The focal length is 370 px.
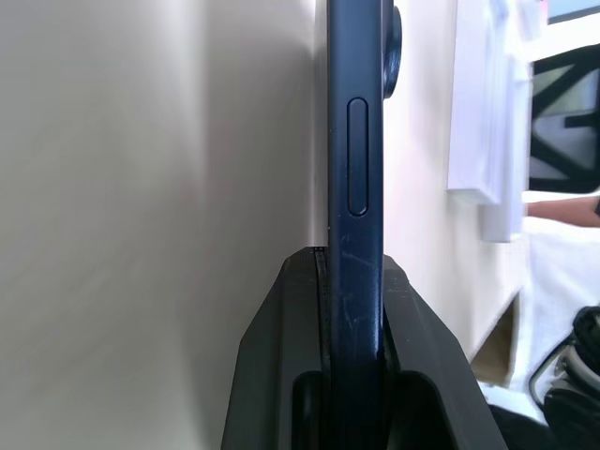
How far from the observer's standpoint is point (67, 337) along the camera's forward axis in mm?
67

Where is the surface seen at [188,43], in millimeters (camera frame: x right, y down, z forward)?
(-26, -43, 84)

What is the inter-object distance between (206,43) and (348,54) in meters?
0.04

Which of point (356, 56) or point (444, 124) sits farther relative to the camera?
point (444, 124)

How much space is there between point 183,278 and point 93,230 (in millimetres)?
22

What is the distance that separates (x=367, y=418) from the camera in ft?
0.20

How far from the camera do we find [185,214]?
84 mm

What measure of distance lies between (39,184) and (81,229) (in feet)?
0.03

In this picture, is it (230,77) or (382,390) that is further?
(230,77)

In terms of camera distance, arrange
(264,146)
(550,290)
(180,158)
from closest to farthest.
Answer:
(180,158) → (264,146) → (550,290)

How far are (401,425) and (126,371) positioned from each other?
0.178 ft

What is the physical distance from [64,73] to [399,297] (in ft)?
0.24

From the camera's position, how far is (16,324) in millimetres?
61

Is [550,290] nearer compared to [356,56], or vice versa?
[356,56]

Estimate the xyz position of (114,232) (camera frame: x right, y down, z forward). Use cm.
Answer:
(-3.7, 0.1, 7.2)

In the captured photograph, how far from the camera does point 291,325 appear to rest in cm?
6.5

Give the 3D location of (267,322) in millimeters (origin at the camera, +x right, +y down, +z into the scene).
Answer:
(-6, 18, 70)

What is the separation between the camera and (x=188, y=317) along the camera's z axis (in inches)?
3.33

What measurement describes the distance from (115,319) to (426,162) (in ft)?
0.61

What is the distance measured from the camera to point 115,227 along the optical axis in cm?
7.2

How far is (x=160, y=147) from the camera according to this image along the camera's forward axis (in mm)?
80

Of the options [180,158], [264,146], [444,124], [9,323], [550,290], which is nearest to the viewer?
[9,323]

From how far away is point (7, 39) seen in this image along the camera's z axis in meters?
0.06
